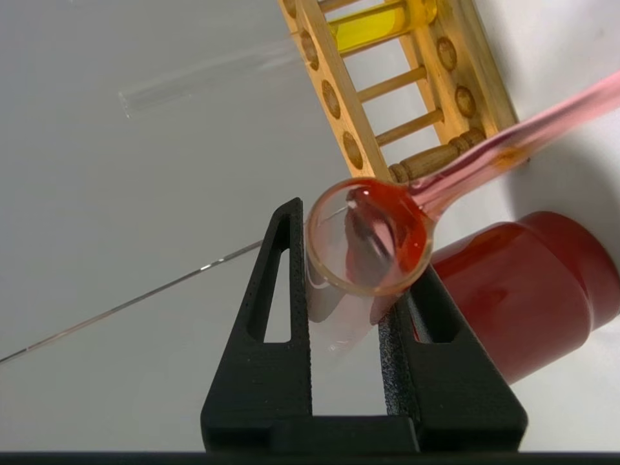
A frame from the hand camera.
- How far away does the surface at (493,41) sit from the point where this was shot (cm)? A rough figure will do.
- Depth: 22 cm.
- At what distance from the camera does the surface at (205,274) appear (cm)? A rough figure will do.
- Looks like 42 cm.
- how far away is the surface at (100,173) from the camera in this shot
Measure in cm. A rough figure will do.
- Looks like 40 cm.
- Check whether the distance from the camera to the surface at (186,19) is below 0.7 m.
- yes
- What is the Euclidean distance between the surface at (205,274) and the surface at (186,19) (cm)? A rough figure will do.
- Best guess: 25 cm.
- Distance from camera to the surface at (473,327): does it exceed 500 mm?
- no
